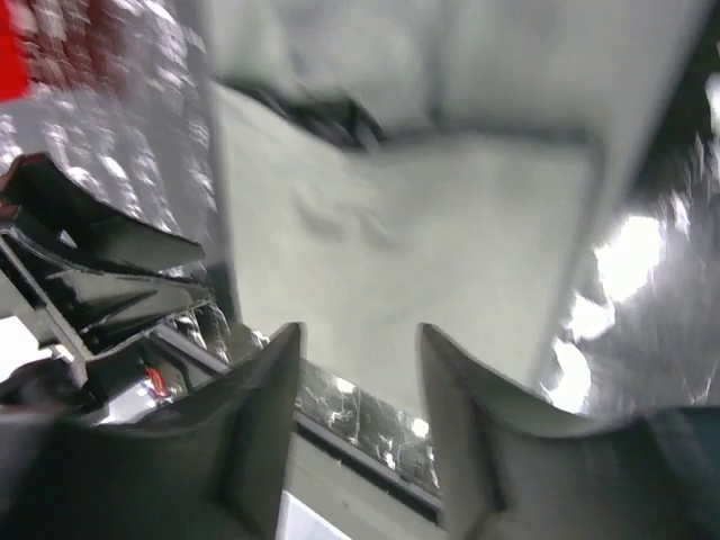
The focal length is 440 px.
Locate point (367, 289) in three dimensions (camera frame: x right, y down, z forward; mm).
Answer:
(2, 9, 275)

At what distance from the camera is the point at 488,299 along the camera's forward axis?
0.743ft

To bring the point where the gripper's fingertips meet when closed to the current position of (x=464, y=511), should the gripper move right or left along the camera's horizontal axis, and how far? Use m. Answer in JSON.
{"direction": "right", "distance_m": 0.021}

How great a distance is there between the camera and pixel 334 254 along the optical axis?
0.908ft

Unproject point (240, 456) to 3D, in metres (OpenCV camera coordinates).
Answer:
(-0.022, 0.031, 0.076)

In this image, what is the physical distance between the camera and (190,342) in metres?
0.468

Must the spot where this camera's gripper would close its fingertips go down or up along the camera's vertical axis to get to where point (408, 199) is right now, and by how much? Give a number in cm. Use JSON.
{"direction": "up", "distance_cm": 5.8}

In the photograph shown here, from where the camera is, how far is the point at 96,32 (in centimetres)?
31.2

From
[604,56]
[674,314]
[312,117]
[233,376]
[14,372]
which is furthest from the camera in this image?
[14,372]

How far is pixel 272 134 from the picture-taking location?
260mm

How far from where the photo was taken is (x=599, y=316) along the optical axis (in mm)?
197

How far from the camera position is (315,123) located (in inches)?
9.37

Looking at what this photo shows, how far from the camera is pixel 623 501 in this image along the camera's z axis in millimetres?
39

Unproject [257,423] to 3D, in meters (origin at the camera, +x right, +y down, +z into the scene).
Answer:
(-0.022, 0.030, 0.088)

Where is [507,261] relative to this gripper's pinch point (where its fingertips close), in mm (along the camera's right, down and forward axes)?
(70, -26, 61)

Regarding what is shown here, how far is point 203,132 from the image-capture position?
0.295m

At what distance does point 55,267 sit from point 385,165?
186 millimetres

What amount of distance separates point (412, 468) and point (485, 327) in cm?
16.0

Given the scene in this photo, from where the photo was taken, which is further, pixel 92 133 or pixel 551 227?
pixel 92 133

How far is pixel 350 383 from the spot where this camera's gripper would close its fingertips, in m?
0.194

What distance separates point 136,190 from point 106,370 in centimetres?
24.5

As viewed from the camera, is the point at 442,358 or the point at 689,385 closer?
the point at 442,358

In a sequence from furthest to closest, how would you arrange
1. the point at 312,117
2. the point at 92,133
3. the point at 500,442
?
the point at 92,133
the point at 312,117
the point at 500,442

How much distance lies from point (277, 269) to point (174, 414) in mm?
247

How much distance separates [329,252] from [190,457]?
0.745ft

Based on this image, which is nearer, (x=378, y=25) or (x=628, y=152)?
(x=628, y=152)

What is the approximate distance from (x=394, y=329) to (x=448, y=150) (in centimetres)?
12.0
